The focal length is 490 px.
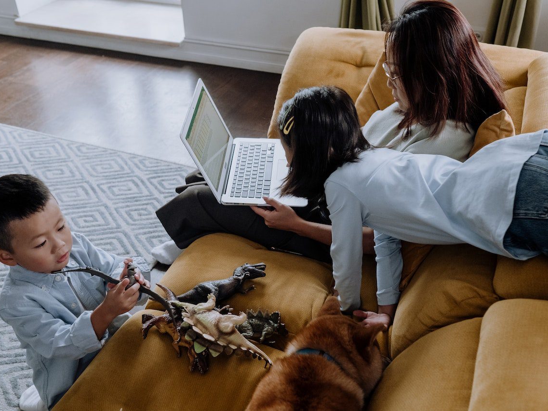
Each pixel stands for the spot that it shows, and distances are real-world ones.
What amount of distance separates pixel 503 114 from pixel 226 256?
941 millimetres

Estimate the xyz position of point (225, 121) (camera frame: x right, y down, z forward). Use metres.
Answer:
(-0.32, -0.55, 3.18)

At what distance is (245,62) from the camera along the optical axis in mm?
3838

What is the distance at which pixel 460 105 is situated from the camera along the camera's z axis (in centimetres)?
141

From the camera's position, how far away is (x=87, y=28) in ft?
13.3

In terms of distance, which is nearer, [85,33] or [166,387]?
[166,387]

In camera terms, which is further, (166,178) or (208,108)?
(166,178)

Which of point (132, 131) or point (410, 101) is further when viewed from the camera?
point (132, 131)

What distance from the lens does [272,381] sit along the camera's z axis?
1.10 metres

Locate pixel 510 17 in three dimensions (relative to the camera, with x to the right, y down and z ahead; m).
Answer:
(1.39, -1.10, 2.87)

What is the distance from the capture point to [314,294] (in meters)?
1.48

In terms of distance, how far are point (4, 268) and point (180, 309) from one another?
1.19 meters

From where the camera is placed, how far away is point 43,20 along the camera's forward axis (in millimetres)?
4187

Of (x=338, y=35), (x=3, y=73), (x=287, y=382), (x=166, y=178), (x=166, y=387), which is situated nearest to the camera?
(x=287, y=382)

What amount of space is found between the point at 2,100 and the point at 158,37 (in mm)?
1266

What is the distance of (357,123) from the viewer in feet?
4.60

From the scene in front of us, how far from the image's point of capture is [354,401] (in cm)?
107

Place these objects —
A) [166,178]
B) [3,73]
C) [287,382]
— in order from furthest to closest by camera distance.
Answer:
[3,73] → [166,178] → [287,382]

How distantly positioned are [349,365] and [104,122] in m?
2.58

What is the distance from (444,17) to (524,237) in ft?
2.21

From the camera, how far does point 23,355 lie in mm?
1765

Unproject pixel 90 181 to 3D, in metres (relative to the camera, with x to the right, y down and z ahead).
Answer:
(-1.00, -0.13, 2.62)

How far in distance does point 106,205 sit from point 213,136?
3.04 ft
